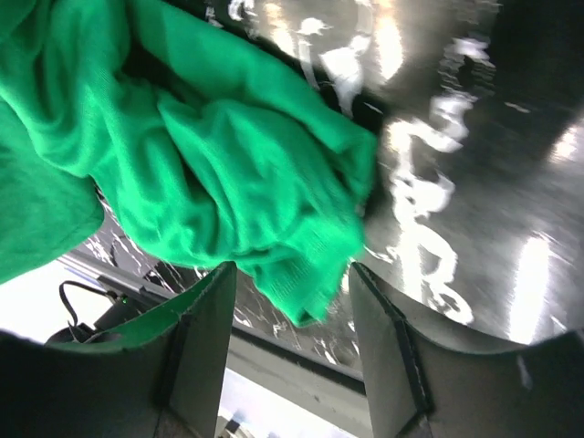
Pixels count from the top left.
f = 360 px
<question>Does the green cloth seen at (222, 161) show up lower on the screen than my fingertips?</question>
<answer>No.</answer>
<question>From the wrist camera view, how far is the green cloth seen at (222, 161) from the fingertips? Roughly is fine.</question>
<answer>My estimate: 5 centimetres.</answer>
